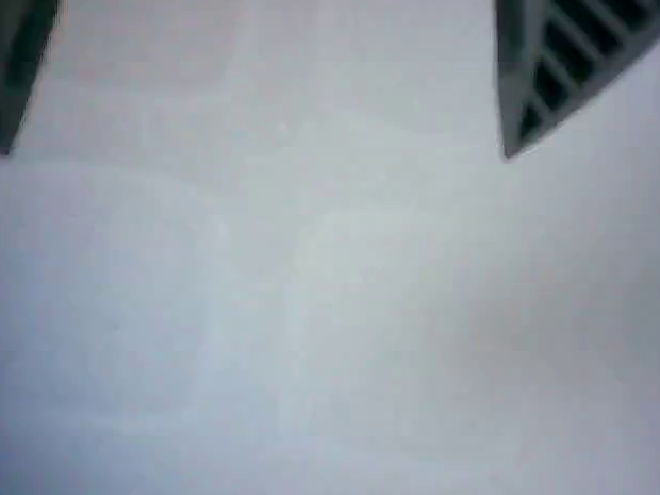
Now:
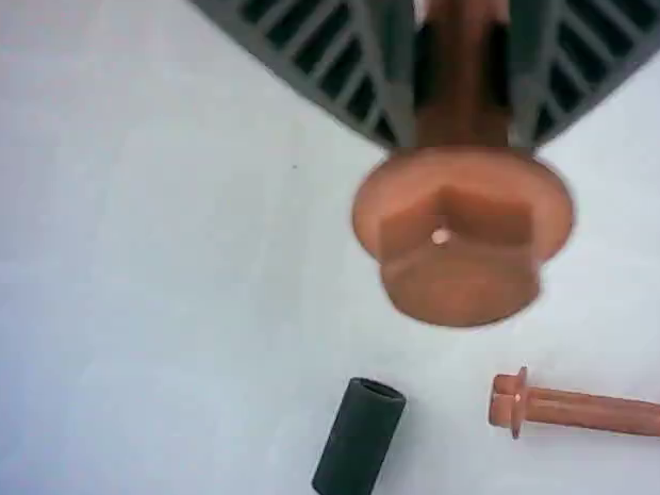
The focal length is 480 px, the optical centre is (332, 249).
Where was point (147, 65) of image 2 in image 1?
out of view
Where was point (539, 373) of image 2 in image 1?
out of view
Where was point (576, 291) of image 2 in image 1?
out of view
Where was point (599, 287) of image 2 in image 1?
out of view
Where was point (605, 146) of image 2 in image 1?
out of view
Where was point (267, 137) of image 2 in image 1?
out of view
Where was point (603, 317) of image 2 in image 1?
out of view
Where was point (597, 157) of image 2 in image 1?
out of view
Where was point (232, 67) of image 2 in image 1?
out of view
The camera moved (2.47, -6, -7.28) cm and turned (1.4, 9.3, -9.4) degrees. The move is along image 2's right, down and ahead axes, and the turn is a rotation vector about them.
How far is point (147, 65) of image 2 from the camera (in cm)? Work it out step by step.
Match in image 1: out of view, so can't triangulate
Depth by eye ≈ 30.4 cm
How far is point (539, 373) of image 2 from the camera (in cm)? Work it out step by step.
Match in image 1: out of view, so can't triangulate
Depth by eye ≈ 32.3 cm
